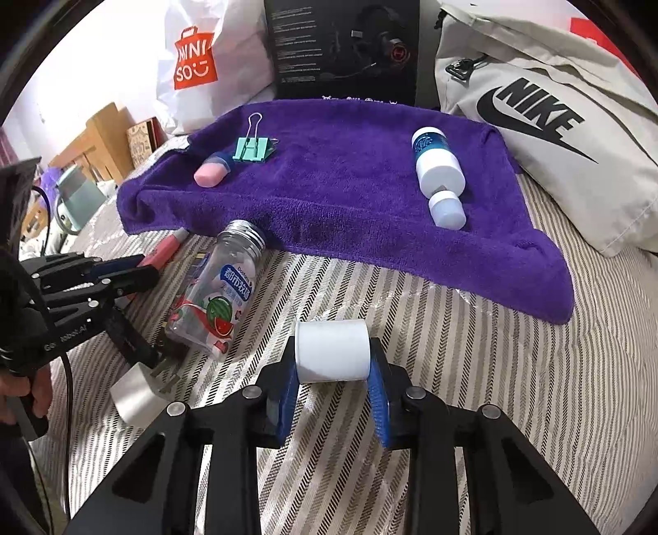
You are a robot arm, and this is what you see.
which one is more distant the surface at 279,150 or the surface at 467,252 surface at 279,150
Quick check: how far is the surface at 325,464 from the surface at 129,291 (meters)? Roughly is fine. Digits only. 0.17
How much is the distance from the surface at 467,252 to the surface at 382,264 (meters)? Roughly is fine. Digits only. 0.05
